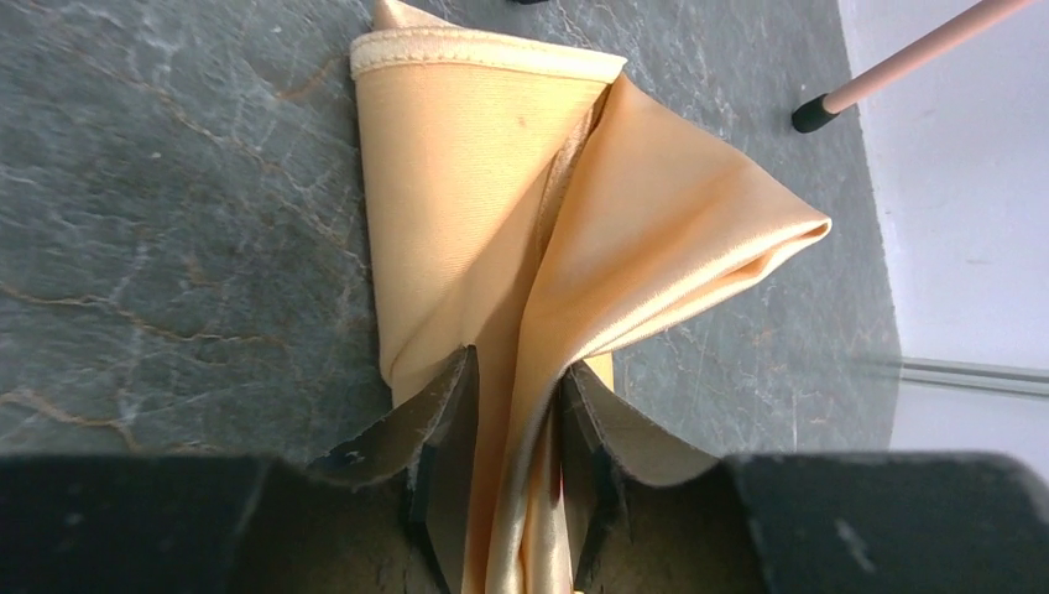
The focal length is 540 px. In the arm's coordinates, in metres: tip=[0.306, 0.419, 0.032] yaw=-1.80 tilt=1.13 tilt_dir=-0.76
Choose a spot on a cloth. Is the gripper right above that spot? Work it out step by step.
Cloth: at (573, 219)
Spot straight below the gripper: (516, 359)
Error right in the image ≈ 0.008 m
Error up in the image ≈ 0.038 m
Image right, in the arm's axes = (cos(yaw), sin(yaw)) = (cos(-1.80), sin(-1.80)) = (-0.227, -0.974)
Image up, in the arm's axes = (-sin(yaw), cos(yaw)) = (0.974, -0.227)
Move = error right × image right + error up × image up = 0.008 × (-0.227, -0.974) + 0.038 × (0.974, -0.227) = (0.035, -0.016) m
Goal = tip + move = (0.306, 0.419) + (0.035, -0.016) = (0.341, 0.403) m
Distance to move = √(0.035² + (-0.016)²) = 0.038 m
Lined up (within 0.02 m)? 0.038 ≥ 0.02, so no
